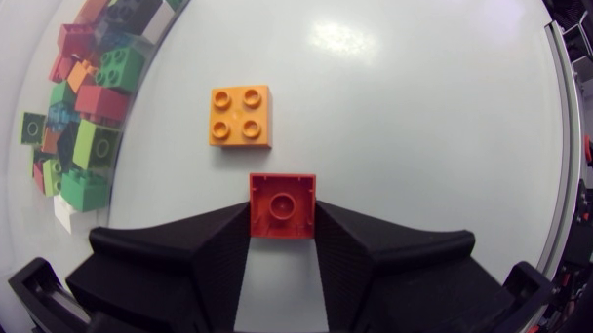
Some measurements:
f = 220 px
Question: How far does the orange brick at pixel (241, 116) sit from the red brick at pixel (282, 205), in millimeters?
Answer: 50 millimeters.

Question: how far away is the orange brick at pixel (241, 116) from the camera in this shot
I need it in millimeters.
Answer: 108 millimeters.

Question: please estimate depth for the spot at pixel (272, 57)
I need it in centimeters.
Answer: 12.7 centimeters.

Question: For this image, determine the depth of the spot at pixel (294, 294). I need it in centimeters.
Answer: 12.6 centimeters.

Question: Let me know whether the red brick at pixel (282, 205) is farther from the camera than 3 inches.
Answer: Yes.

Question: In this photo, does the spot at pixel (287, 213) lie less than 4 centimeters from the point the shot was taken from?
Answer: No.

